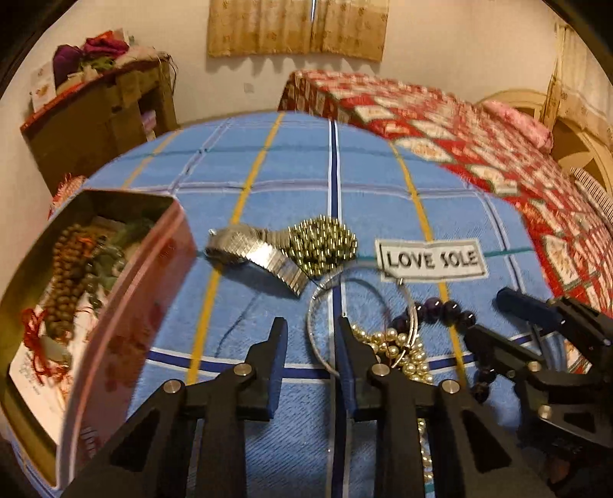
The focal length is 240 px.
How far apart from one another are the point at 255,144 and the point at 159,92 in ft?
5.351

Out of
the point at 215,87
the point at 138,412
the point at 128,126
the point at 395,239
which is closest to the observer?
the point at 138,412

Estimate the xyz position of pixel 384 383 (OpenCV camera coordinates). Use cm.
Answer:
(2.5, 4.0, 6.9)

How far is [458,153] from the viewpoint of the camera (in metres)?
0.329

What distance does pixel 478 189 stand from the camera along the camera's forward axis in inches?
7.97

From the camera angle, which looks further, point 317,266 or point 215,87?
point 215,87

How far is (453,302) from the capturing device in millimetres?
133

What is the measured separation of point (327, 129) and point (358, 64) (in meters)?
2.117

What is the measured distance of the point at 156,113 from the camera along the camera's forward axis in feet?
3.841

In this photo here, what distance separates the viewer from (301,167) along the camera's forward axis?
22.2cm

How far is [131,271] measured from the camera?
0.093 metres

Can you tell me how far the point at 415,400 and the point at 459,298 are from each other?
0.109 metres

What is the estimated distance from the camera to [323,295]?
0.474 ft

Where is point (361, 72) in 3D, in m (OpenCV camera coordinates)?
(0.491, -1.791, 1.618)

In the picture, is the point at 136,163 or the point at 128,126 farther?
the point at 128,126

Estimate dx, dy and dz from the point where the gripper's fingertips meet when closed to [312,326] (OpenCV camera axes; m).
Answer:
(0.002, 0.001, 0.001)

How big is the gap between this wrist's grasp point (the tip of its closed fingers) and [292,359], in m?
0.022

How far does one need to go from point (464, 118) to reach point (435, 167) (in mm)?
745

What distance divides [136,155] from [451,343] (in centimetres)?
41.1

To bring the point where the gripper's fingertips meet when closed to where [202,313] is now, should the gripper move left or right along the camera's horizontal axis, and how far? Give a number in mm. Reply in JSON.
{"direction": "left", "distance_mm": 64}

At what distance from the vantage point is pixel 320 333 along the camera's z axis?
0.424 feet

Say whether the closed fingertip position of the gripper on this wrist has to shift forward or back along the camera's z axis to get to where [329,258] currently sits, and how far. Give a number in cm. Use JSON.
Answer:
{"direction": "forward", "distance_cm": 2.3}

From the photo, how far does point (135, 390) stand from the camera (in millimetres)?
94

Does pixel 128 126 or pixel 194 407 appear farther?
pixel 128 126

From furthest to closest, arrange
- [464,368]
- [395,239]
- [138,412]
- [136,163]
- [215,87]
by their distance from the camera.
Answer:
1. [215,87]
2. [136,163]
3. [395,239]
4. [464,368]
5. [138,412]

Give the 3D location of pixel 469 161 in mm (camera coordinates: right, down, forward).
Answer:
(277, -178, 311)

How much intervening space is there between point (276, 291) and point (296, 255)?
26 mm
